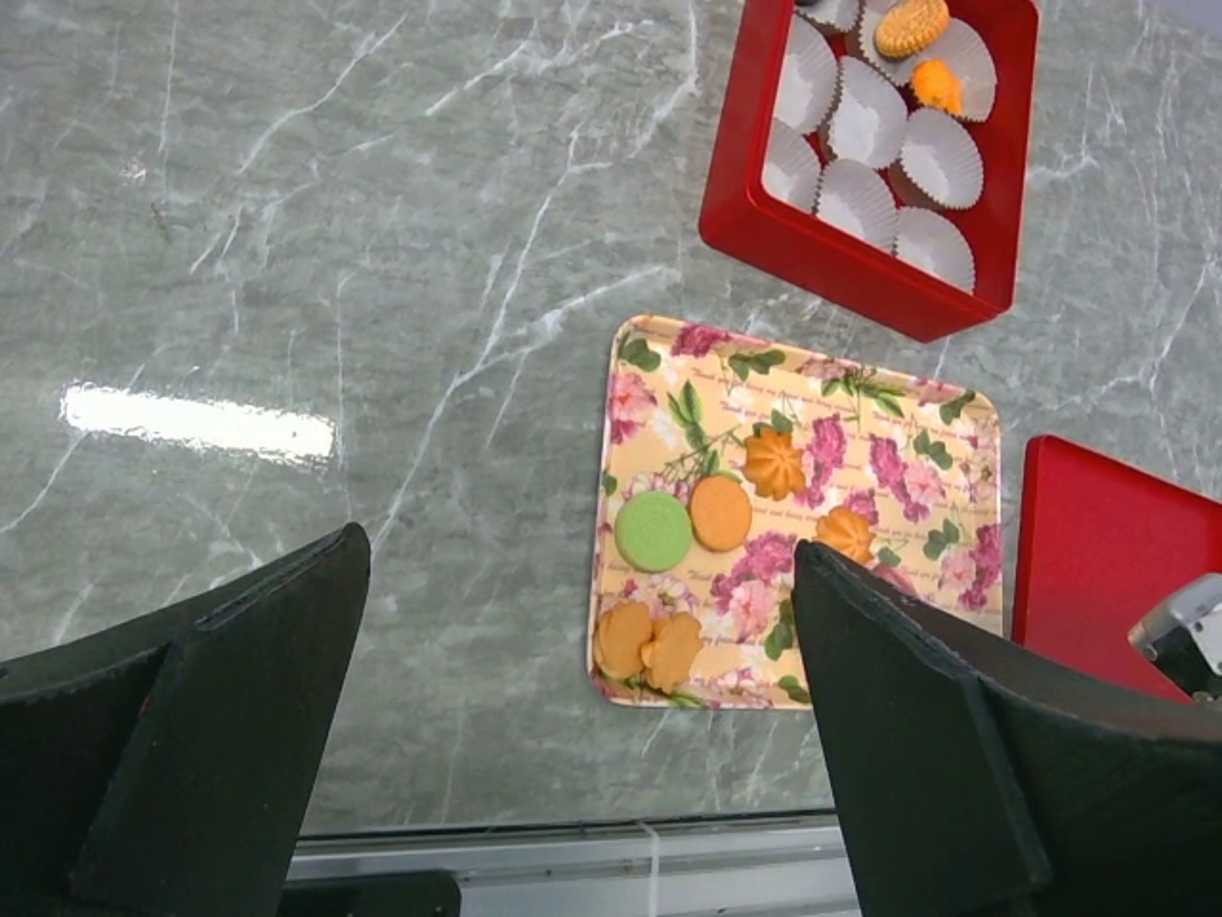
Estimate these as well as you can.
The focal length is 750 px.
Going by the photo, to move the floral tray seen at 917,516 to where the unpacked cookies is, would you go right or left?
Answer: left
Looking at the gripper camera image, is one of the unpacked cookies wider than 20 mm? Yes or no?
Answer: yes
